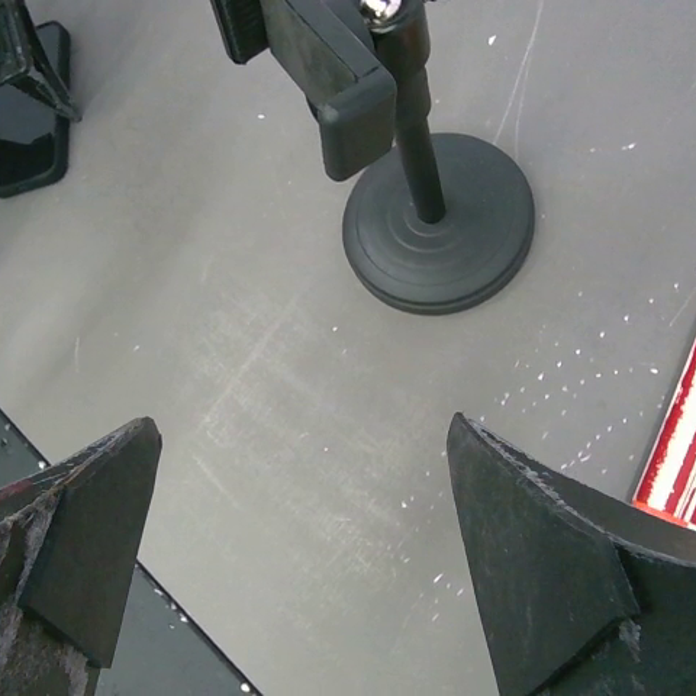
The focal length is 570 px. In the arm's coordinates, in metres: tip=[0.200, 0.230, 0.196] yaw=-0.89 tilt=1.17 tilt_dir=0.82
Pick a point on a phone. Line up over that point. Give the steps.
Phone: pixel (29, 137)
Where the gripper would land: (407, 474)
Offset right in the image: about -0.291 m
Offset up in the image: about 0.270 m
Image right, in the arm's axes = (cos(yaw), sin(yaw)) = (cos(-0.89), sin(-0.89)) = (0.629, -0.777)
Image up, in the arm's axes = (-sin(yaw), cos(yaw)) = (0.777, 0.629)
Move = offset right * image right + offset up * image up = -0.291 * (0.629, -0.777) + 0.270 * (0.777, 0.629) = (0.027, 0.396) m
Goal = tip + move = (0.200, 0.230) + (0.027, 0.396) = (0.227, 0.626) m
Distance to move = sqrt(0.027^2 + 0.396^2) = 0.397 m
Already lined up (within 0.02 m)? 0.397 >= 0.02, so no
